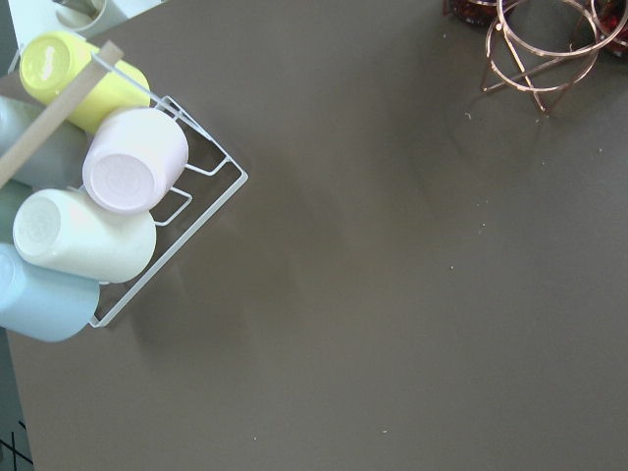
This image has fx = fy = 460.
Input: From this vantage point, how far off is the point at [466, 358]?
A: 0.20 meters
B: 0.28 meters
C: 0.41 meters
D: 0.14 meters
Output: C: 0.41 meters
Input: From this vantage point, how far off is the point at [364, 295]?
A: 0.22 meters
B: 0.43 meters
C: 0.11 meters
D: 0.06 meters
Output: B: 0.43 meters
Input: From this vantage point, how far off is the point at [457, 320]?
A: 0.80 meters
B: 0.41 meters
Output: B: 0.41 meters
Input: From this vantage point, how far off is the point at [169, 379]?
A: 0.93 meters
B: 0.47 meters
C: 1.85 meters
Output: B: 0.47 meters
Input: From this vantage point, how far off is the point at [543, 130]?
A: 0.27 meters
B: 0.42 meters
Output: B: 0.42 meters
